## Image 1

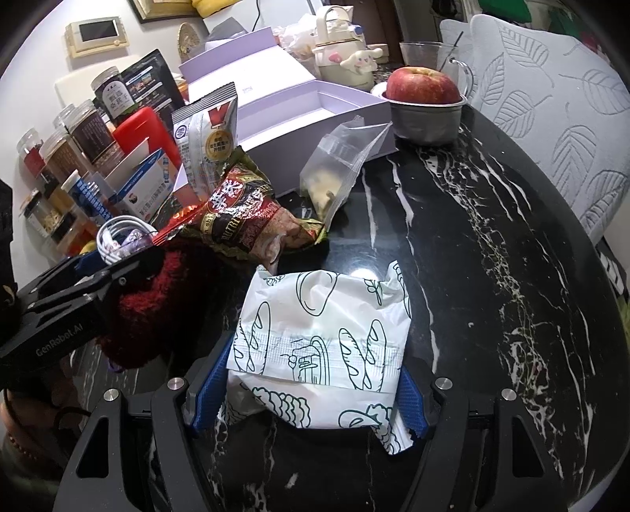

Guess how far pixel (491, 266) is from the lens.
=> 12.6 centimetres
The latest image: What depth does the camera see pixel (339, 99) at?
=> 27.7 centimetres
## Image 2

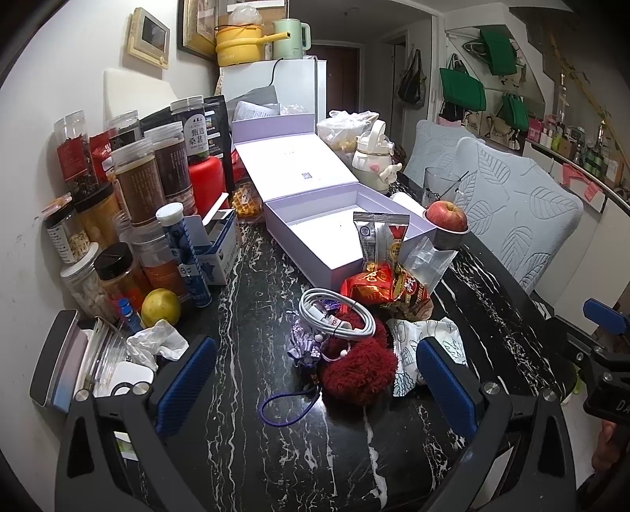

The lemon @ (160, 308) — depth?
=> 25.0 centimetres
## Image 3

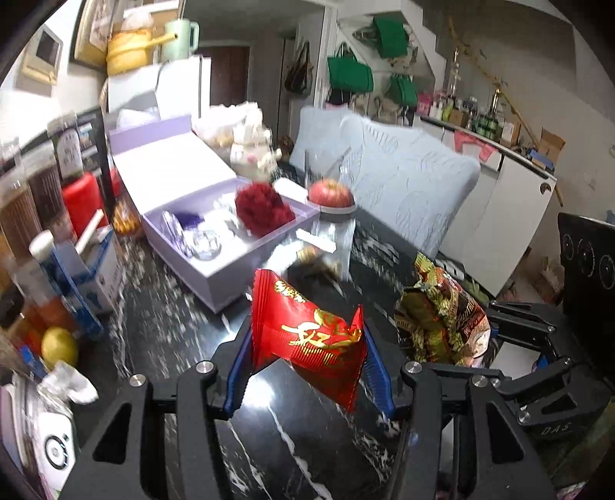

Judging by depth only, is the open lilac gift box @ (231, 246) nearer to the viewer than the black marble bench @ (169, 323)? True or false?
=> false
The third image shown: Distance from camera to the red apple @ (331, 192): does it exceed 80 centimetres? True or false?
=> false
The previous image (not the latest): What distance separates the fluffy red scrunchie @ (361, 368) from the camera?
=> 17.9 centimetres
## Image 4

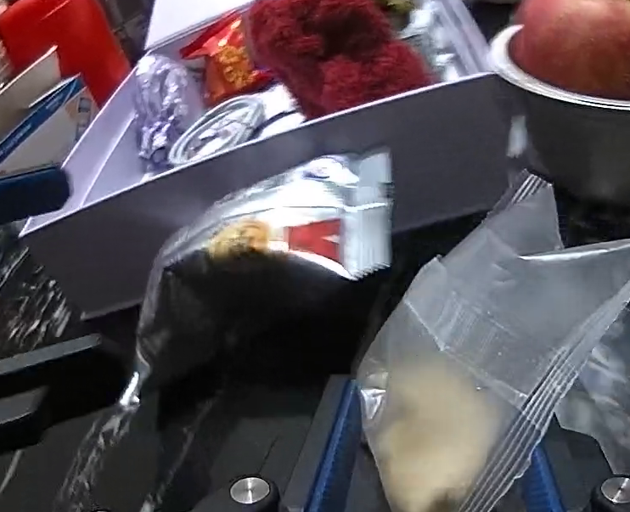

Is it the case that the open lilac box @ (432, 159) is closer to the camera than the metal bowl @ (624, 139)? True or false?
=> false
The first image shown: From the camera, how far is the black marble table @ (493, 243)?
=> 13.3 centimetres
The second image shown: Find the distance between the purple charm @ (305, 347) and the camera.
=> 20.4 centimetres
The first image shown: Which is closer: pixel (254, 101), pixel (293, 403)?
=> pixel (293, 403)
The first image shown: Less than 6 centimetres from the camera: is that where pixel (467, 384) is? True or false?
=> false
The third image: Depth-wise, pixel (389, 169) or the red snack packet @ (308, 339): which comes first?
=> the red snack packet @ (308, 339)
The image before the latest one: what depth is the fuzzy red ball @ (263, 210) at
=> 34.8 centimetres
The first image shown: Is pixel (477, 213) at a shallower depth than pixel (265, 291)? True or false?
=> false
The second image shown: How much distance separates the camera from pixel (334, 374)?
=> 19.4 centimetres
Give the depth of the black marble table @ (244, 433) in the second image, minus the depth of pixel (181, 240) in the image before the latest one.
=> -14.1 centimetres
